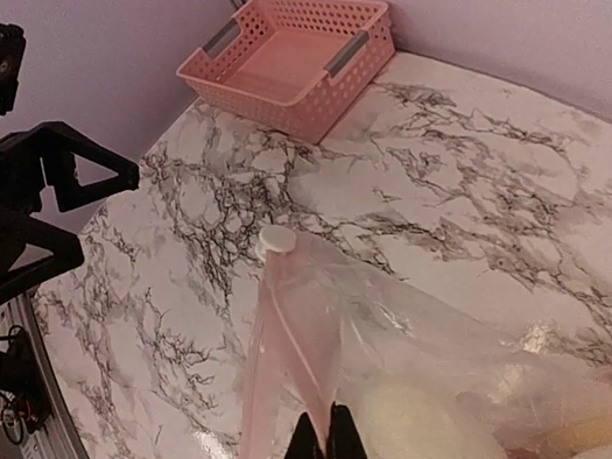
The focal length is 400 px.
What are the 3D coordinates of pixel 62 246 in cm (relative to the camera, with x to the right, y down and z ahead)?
(-11.7, 0.8, 16.8)

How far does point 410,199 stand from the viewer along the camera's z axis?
0.408 meters

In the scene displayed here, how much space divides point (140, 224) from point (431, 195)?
0.420 meters

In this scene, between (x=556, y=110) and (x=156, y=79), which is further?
(x=156, y=79)

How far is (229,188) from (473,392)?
1.271ft

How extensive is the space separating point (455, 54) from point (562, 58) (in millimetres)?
155

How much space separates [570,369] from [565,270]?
8.9 cm

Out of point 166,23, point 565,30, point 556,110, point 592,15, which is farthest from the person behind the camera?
point 166,23

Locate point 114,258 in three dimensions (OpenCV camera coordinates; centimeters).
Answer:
(-29.2, 4.4, 56.7)

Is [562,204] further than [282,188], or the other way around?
[282,188]

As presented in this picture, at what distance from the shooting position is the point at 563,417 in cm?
24.8

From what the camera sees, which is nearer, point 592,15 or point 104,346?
point 592,15

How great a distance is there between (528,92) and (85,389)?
687 millimetres

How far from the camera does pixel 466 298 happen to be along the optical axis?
1.104ft

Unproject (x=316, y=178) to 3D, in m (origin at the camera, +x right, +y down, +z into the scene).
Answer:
(0.012, -0.060, 0.475)

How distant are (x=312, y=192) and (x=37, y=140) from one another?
305 millimetres

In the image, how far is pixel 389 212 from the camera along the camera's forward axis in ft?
1.349

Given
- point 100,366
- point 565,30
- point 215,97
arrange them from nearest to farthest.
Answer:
point 565,30, point 100,366, point 215,97

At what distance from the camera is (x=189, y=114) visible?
0.666 metres

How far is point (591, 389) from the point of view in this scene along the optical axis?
0.824 ft

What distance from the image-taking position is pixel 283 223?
46.2 cm

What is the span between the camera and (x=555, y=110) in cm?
38.2

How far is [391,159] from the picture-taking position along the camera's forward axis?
44.3 centimetres
